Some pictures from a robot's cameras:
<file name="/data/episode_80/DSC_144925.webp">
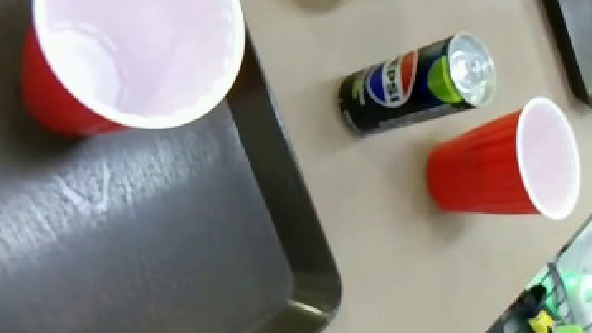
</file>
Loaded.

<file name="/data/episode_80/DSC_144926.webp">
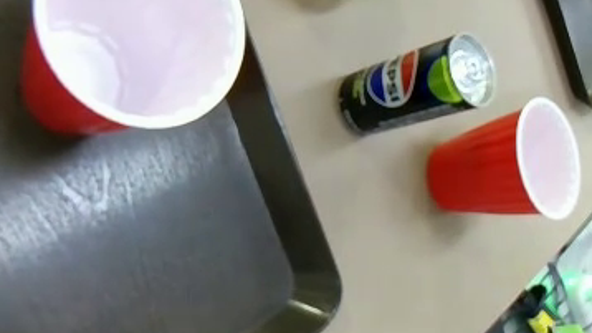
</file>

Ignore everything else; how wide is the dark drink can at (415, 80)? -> Maybe 4.8 cm.
